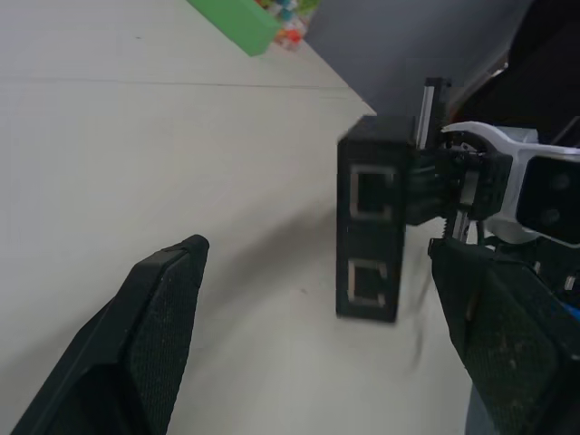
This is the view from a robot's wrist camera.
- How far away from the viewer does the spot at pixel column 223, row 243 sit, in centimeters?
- about 24.4 centimeters
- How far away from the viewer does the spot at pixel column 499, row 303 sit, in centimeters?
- about 6.9 centimeters
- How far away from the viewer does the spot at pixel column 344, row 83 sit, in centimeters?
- about 69.8 centimeters
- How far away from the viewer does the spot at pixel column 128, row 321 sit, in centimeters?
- about 6.2 centimeters
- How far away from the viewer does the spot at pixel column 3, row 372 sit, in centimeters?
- about 13.7 centimeters
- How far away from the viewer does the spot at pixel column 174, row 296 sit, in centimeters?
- about 7.7 centimeters
